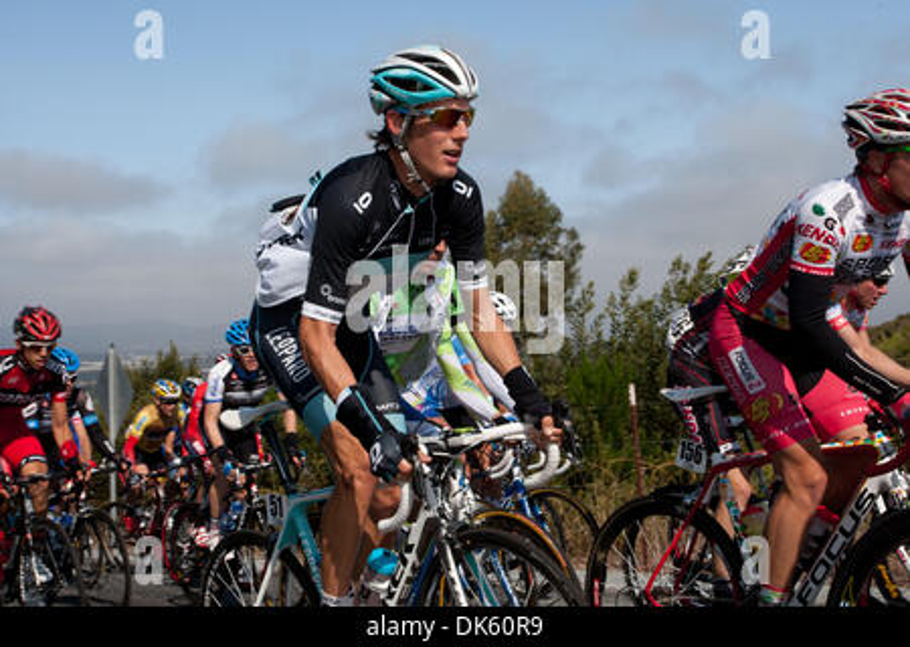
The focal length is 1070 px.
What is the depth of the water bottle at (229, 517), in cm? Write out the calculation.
Edge pixels: (238, 500), (222, 534)
Physical size ≈ 31.2 cm
Apparent size = √((238 - 222)² + (534 - 500)²) = 38 px
Depth = focal length × physical size / apparent size = 1070 × 31.2 / 38 = 878.5 cm
